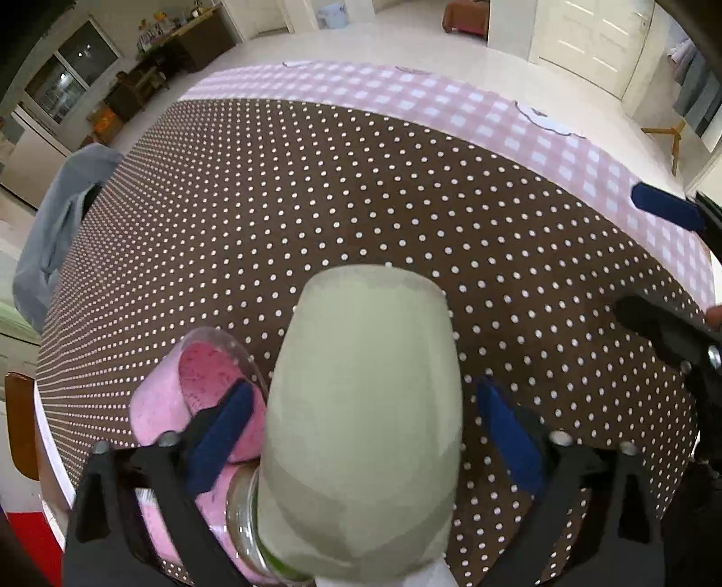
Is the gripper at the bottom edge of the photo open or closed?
It is open.
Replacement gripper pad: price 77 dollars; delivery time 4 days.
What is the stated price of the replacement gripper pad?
The stated price of the replacement gripper pad is 77 dollars.
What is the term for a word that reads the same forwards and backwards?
Such a word is called a palindrome.
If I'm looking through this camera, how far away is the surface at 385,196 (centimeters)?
Approx. 14.3 centimeters.
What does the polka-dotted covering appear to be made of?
Fabric or vinyl.
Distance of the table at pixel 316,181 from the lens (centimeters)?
Approx. 15.3 centimeters.
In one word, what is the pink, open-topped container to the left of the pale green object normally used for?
Drinking
